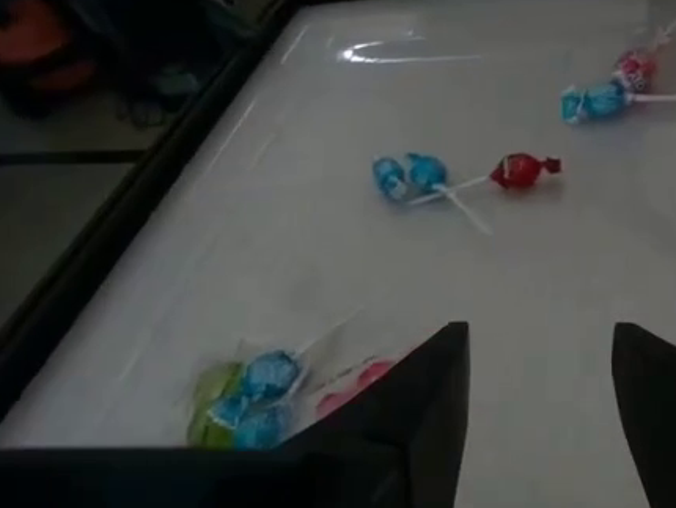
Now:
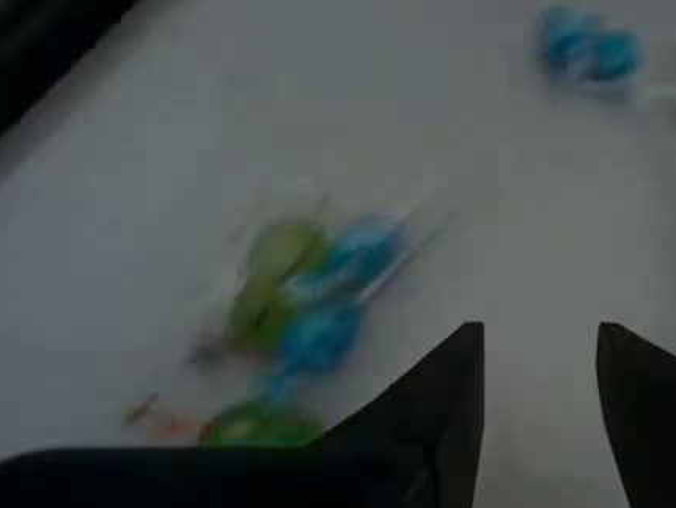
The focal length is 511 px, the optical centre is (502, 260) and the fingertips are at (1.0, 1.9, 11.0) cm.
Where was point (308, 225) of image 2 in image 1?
[231, 363]
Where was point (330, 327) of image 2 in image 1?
[264, 425]
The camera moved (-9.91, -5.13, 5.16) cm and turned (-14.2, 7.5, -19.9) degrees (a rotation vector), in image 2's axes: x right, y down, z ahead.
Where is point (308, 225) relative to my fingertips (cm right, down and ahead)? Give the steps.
Match in image 1: (231, 363)
Lens distortion: small
Corrected for the turn = (231, 363) rotated by (14.2, -7.5, 19.9) degrees = (139, 121)
Disparity in x = 139 - 308 = -169 px
Pixels from centre = 139 - 502 = -363 px
Depth = (focal length * move right - pixels from centre * move ahead) / disparity = (511 * (-9.91) - (-363) * 5.16) / (-169) = (-5064.01 - (-1873.08)) / (-169) = -3190.93 / (-169) = 18.9 cm
Right of the camera = (x - centre x) * depth / focal length = (308 - 502) * 18.9 / 511 = -7.2 cm
Down from the camera = (y - centre y) * depth / focal length = (225 - 260) * 18.9 / 511 = -1.3 cm
Offset = (right, down, depth) - fingertips = (-7.2, -1.3, 18.9) - (1.0, 1.9, 11.0) = (-8.2, -3.2, 7.9) cm
Between the fingers? no
